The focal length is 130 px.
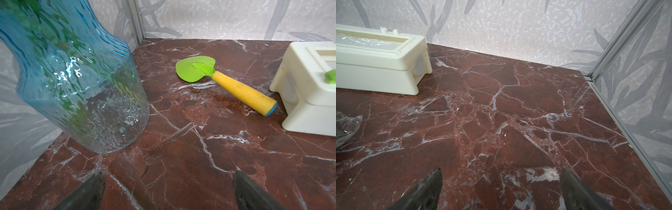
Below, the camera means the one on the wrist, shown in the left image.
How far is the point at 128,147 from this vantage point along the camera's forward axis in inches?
7.74

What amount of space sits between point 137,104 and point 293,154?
0.209 metres

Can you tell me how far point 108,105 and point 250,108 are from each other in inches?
8.34

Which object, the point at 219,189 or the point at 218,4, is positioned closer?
the point at 219,189

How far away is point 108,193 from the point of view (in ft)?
0.528

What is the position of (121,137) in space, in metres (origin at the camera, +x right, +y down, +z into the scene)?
(-0.064, 0.042, 0.179)

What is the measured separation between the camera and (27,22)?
0.097 metres

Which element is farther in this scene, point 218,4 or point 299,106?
point 218,4

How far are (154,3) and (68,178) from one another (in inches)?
17.40

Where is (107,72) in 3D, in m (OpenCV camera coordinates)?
(-0.063, -0.031, 0.134)

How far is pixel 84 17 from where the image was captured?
117 mm

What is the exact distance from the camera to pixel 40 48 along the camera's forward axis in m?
0.106

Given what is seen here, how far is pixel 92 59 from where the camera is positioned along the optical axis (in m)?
0.126

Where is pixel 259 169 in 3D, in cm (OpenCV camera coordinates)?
(11.0, 7.3, 15.5)

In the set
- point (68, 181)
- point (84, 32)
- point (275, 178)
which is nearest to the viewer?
point (84, 32)

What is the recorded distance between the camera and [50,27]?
0.345 feet

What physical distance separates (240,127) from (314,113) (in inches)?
3.05

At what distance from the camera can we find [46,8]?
100 millimetres

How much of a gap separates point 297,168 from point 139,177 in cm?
19.0

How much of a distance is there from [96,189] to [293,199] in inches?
7.45

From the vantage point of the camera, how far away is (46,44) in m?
0.107

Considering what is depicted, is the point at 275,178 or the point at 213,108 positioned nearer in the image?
the point at 275,178

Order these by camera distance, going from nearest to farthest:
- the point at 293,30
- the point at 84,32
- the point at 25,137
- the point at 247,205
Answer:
the point at 247,205
the point at 84,32
the point at 25,137
the point at 293,30
